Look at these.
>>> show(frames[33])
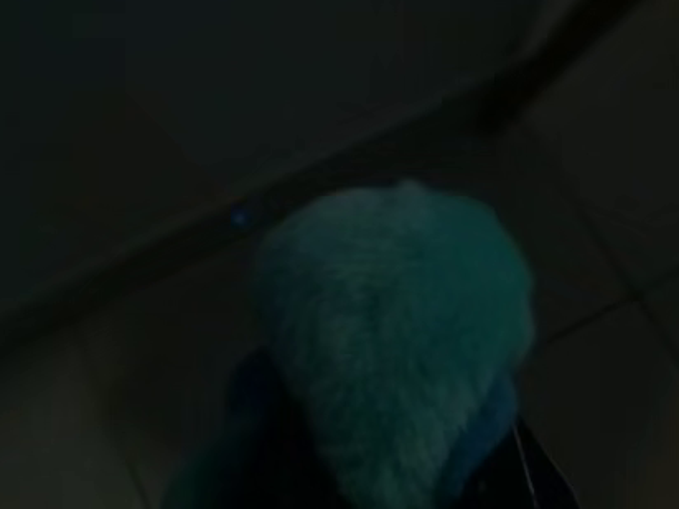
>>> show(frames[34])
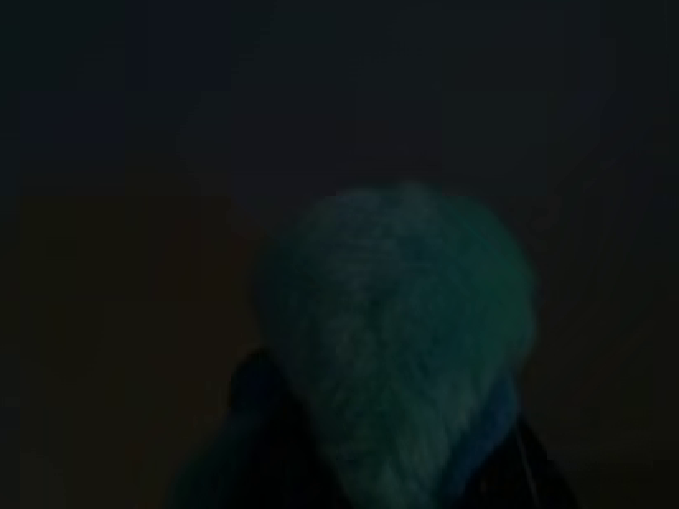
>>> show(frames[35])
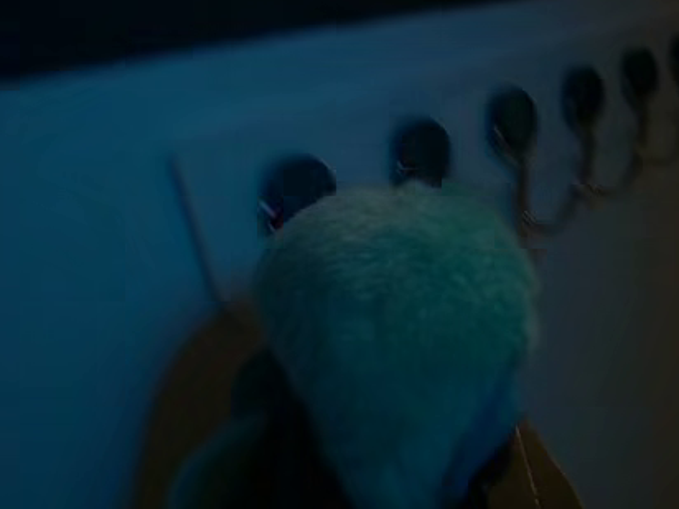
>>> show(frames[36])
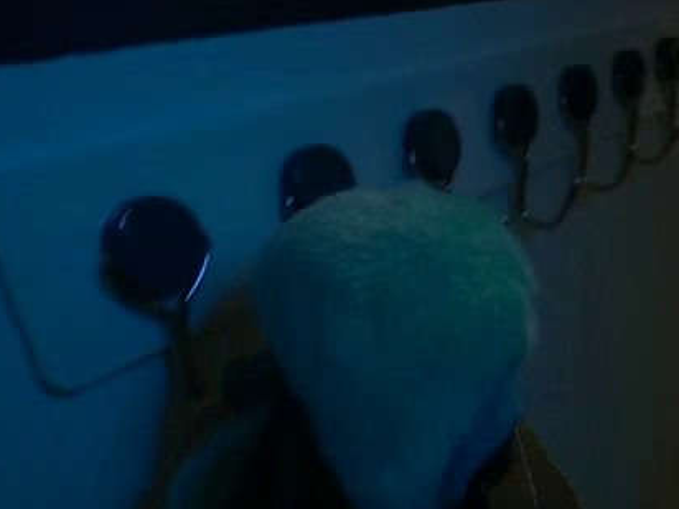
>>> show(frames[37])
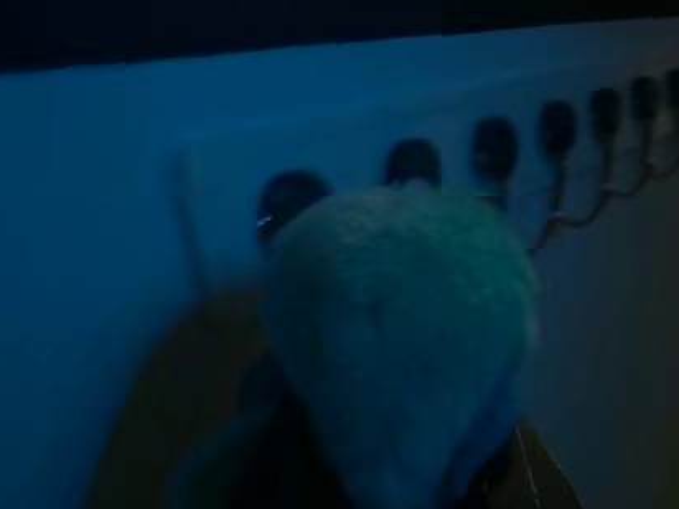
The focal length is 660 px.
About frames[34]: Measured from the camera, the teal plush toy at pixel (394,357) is 74 mm away.
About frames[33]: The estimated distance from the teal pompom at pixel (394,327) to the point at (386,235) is 15 mm.
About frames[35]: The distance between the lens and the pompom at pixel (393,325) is 69 mm.
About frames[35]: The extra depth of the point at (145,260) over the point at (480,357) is 60 mm.
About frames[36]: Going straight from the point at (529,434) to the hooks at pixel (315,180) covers 75 mm.
